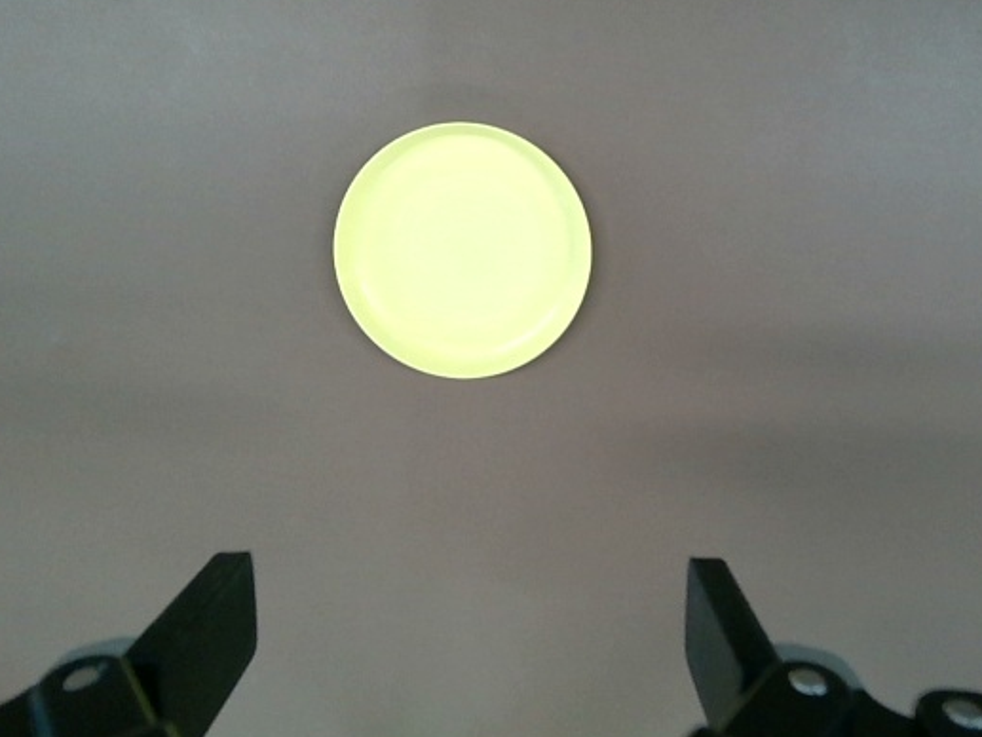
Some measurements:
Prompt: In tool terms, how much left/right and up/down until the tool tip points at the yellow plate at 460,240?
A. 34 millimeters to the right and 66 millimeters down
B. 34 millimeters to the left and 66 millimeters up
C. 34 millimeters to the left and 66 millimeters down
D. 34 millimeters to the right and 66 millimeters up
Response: B.

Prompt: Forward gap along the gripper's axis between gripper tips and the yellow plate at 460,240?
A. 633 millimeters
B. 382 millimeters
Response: B.

